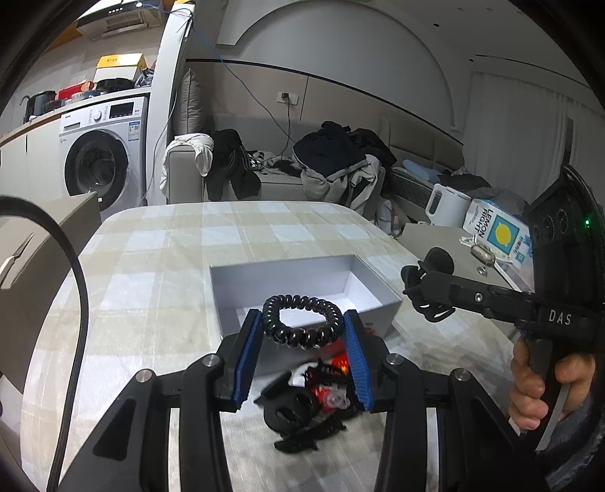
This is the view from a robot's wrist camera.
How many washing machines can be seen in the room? There is one washing machine.
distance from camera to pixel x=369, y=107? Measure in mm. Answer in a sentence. Measured from the camera, pixel x=369, y=107 is 1869 mm away.
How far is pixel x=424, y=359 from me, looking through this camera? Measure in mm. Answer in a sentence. From where the picture was taken, pixel x=424, y=359 is about 236 mm away.
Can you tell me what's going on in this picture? A gripper holds a black coiled ring in front of an open box on a checked tablecloth, while a hand holds another gripper on the right and a sofa piled with clothes sits behind.
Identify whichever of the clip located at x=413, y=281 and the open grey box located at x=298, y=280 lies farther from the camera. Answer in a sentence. Of the clip located at x=413, y=281 and the open grey box located at x=298, y=280, the more remote from the camera is the open grey box.
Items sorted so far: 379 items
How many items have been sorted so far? 379 items
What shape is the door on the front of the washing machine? Round
